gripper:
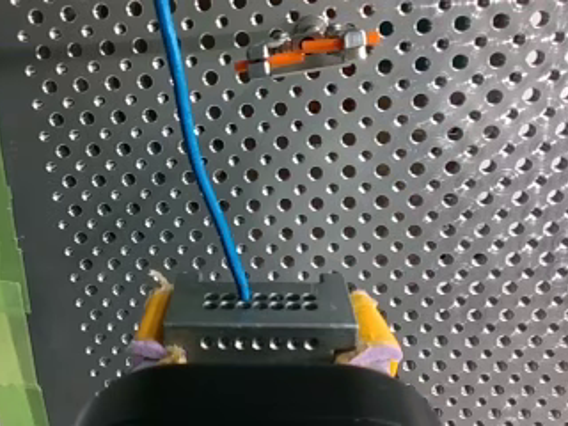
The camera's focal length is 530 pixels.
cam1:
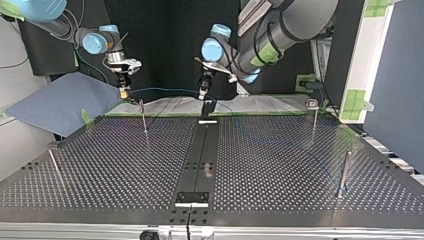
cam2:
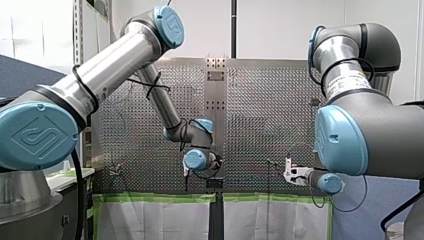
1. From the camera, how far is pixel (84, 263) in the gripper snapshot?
14.4 in
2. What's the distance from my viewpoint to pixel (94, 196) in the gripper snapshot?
13.6 in
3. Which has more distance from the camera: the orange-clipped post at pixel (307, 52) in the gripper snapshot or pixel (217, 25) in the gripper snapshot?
pixel (217, 25) in the gripper snapshot
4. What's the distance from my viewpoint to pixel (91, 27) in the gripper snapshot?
12.2 in
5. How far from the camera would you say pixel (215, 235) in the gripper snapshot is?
13.8 in
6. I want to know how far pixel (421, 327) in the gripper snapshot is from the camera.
14.4 in
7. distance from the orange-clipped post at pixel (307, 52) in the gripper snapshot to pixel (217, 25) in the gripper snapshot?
6.8 in
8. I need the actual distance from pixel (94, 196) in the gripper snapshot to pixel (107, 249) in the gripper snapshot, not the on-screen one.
1.5 in
